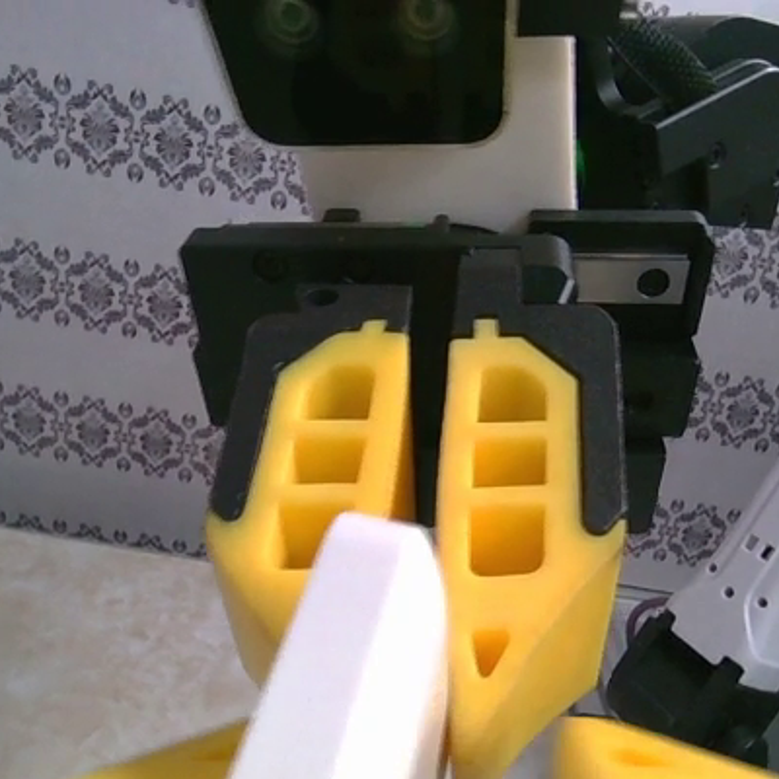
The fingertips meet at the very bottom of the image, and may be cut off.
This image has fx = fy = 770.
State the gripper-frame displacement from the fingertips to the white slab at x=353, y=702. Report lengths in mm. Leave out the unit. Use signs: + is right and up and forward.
[-7, +26, -20]
